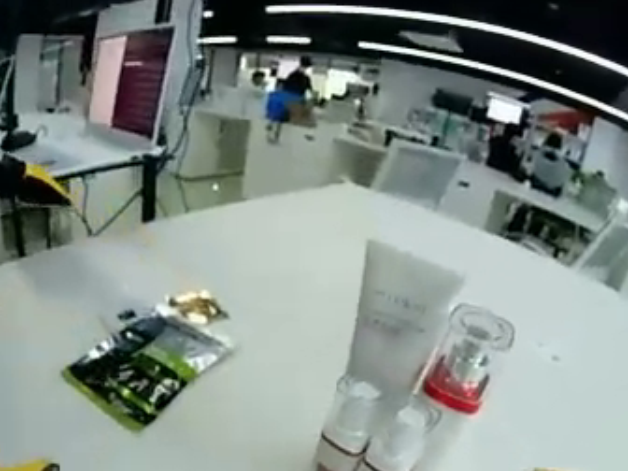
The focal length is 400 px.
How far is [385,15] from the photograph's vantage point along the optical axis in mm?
4650

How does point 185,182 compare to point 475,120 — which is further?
point 475,120

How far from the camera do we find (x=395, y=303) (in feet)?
0.729

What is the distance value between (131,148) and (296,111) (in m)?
2.604

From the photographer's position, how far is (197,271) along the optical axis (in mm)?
561

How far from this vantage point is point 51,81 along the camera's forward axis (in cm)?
378.2

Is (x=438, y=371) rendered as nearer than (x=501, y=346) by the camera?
No

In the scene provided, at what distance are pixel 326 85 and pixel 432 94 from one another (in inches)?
57.76

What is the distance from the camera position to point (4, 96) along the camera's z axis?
1.059 m

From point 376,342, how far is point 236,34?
223.91 inches

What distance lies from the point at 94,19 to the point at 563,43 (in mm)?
5572

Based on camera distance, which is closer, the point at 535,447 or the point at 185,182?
the point at 535,447

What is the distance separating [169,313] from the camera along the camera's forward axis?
447mm

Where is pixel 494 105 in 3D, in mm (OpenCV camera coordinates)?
(2311, -1730, 4550)

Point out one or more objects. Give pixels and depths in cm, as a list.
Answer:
- tall white tube (397, 326): 22.3 cm

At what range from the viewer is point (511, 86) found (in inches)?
179.99

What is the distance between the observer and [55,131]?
83.6 centimetres

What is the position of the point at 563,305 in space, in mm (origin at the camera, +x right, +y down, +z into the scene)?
(519, 126, 694)
